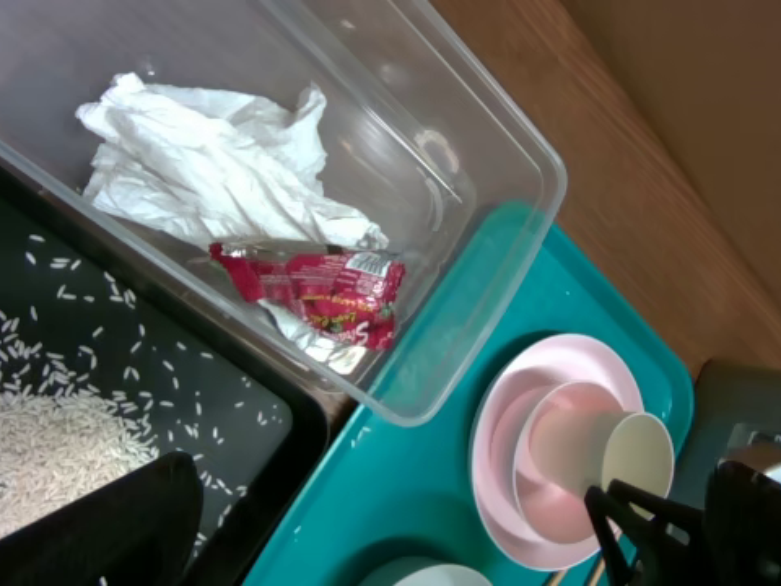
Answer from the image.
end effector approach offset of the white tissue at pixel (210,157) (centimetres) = 20.5
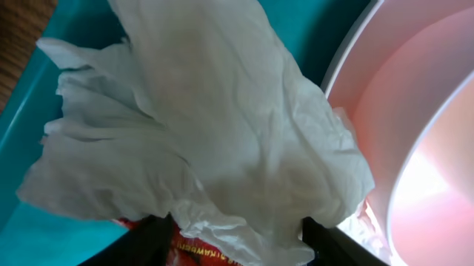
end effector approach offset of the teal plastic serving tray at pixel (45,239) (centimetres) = 1.8
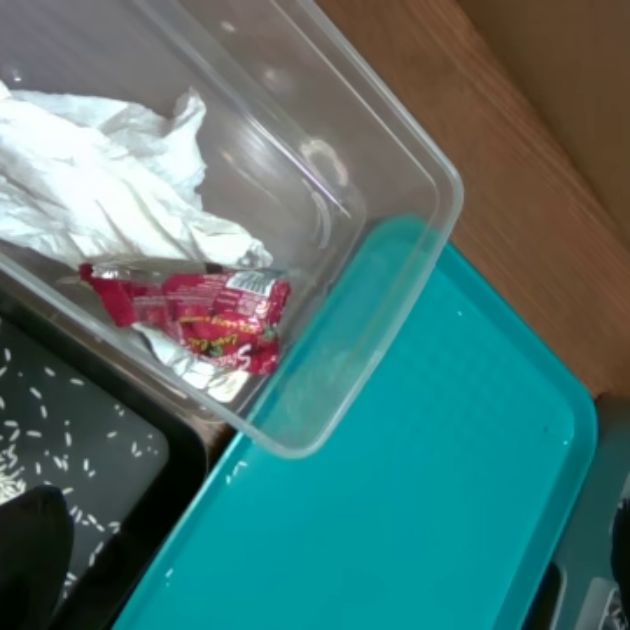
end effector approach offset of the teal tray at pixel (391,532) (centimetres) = 23.2
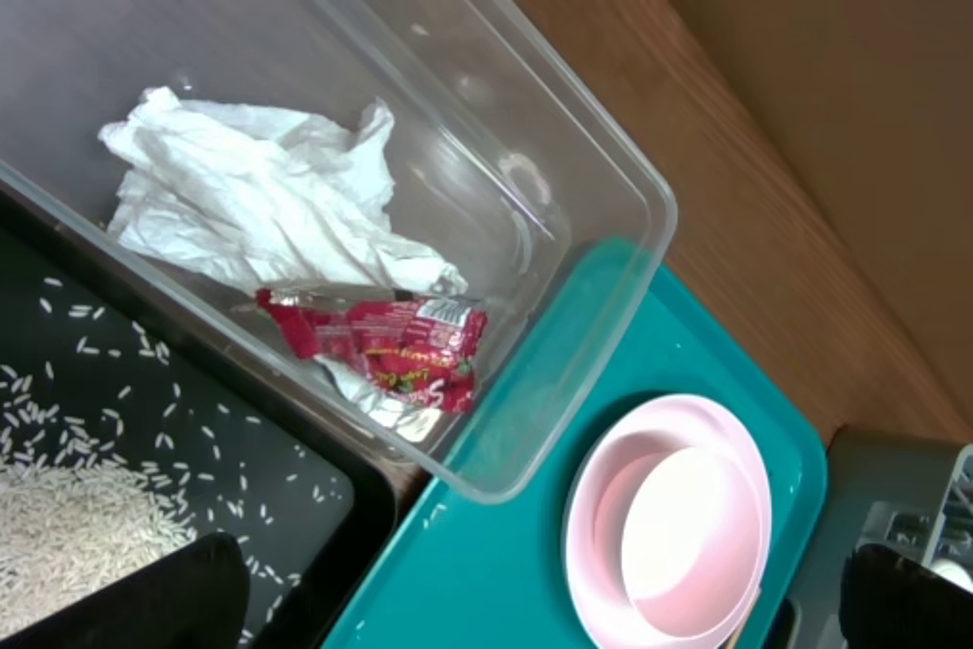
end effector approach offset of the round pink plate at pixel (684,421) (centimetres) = 30.0
